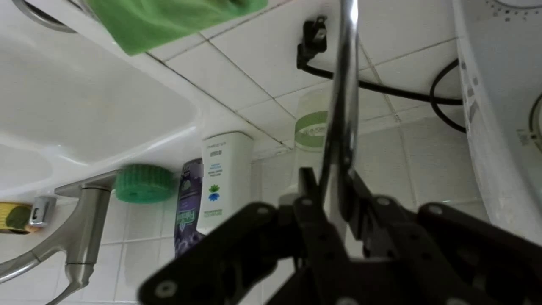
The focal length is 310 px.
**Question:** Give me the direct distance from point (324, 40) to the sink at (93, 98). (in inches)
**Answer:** Approximately 20.3 inches.

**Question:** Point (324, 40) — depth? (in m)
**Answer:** I'd say 0.249 metres.

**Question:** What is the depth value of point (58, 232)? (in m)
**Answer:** Maybe 0.579 metres.

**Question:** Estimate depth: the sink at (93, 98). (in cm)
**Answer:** Approximately 59.3 centimetres.

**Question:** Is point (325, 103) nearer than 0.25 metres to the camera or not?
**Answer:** No.

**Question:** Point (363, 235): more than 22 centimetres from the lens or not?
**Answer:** No.

